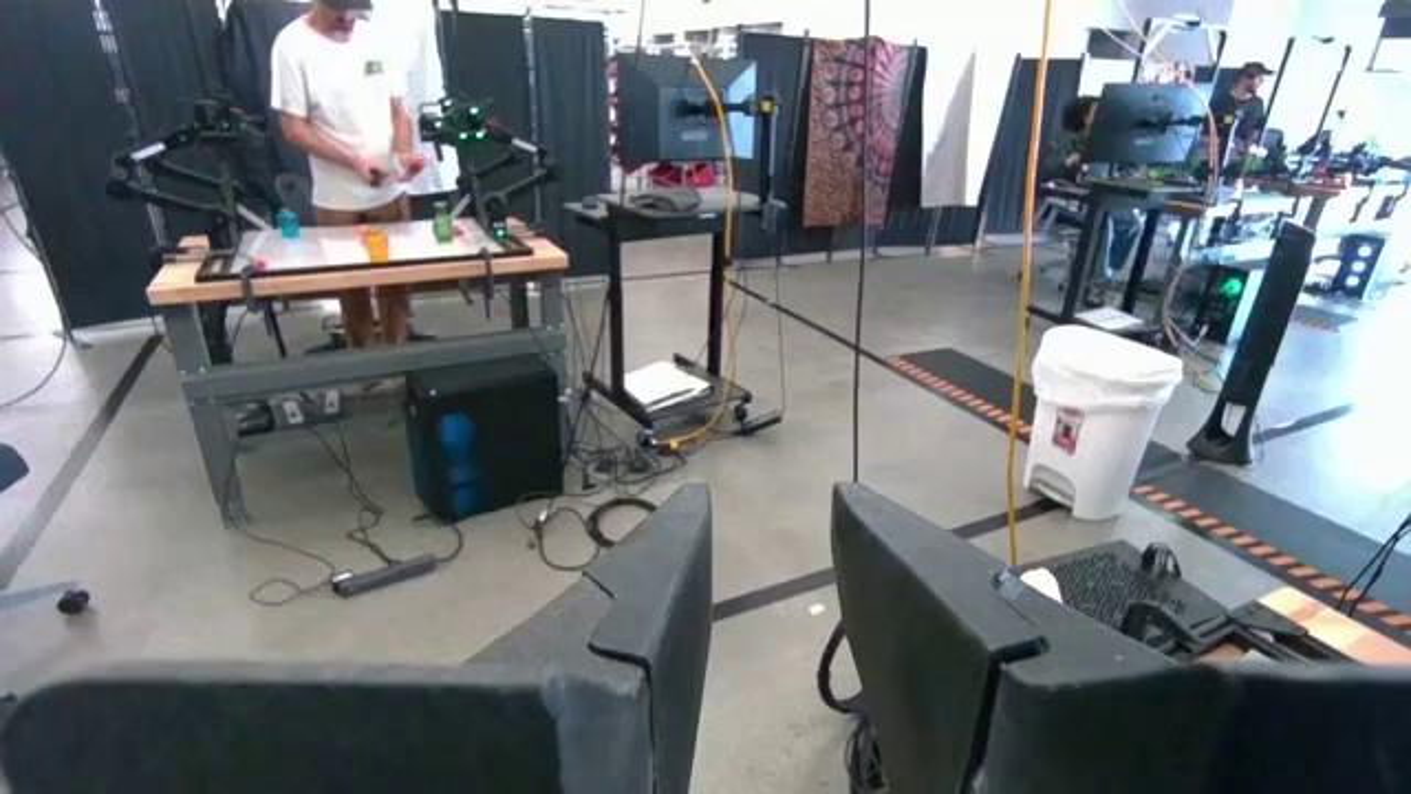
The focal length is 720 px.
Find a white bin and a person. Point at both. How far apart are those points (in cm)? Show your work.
White bin: pixel (1096, 413), depth ≈ 239.4 cm
Person: pixel (342, 100), depth ≈ 245.6 cm
Offset across the image ≈ 279.8 cm
Depth offset = 245.6 - 239.4 = 6.2 cm
Distance = √(offset across the image² + depth offset²) = √(279.8² + 6.2²) = 279.9 cm
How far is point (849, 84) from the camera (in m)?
5.376
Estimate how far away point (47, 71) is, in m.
3.349
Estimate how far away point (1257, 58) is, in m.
4.541
